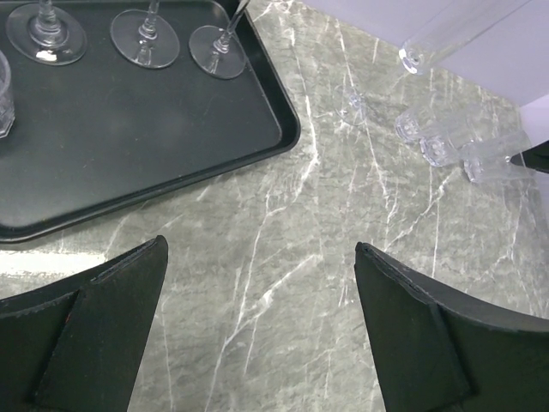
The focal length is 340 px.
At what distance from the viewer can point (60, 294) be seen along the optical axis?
84mm

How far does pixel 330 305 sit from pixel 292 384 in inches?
3.89

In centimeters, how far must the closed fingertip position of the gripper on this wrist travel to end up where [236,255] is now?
21.9

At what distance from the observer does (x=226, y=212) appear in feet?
1.214

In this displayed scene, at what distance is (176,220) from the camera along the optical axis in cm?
34.1

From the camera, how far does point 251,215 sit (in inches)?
15.14

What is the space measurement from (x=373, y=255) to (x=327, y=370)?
0.310 m

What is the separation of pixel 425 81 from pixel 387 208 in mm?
301

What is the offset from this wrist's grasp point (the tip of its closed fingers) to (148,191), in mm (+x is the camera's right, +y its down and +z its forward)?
(-113, -33, 172)

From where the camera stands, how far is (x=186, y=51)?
0.395 metres

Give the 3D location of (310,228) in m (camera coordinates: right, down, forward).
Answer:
(0.047, 0.026, 0.420)

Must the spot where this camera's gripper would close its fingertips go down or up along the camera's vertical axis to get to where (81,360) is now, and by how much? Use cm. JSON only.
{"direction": "down", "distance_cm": 2.2}

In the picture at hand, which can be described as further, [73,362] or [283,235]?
[283,235]

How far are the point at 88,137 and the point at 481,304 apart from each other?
34.1 centimetres

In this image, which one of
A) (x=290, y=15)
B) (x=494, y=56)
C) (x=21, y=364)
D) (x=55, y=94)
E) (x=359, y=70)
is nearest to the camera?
(x=21, y=364)

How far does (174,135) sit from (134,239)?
12.0 cm

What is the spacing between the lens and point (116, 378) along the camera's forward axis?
0.341 feet

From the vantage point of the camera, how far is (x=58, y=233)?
28.9 centimetres

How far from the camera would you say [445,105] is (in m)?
0.650

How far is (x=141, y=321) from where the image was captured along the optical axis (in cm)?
12.3

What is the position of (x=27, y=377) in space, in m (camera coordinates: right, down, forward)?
(-0.050, 0.034, 0.067)

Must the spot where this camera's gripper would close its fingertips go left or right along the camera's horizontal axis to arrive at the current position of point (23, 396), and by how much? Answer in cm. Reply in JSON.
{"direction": "left", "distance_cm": 4.6}

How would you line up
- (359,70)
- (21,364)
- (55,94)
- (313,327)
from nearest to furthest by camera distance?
(21,364)
(55,94)
(313,327)
(359,70)

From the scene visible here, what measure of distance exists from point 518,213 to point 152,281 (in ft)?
2.577

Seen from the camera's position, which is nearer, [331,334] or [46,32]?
[46,32]

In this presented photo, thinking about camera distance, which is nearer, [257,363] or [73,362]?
[73,362]

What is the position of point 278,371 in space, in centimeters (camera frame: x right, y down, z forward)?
(0.5, 17.3, 35.5)
